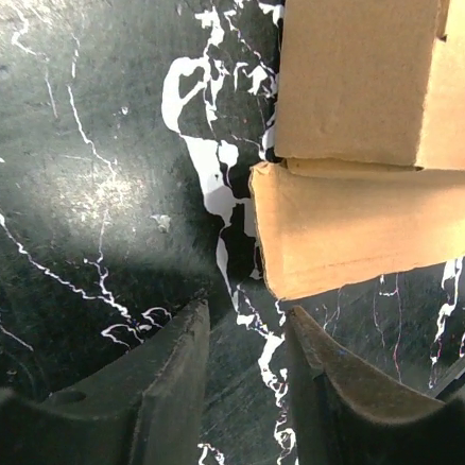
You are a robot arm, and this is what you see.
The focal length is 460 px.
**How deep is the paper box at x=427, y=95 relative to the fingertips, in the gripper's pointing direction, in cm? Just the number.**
2.1

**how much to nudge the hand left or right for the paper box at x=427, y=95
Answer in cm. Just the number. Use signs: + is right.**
4.5

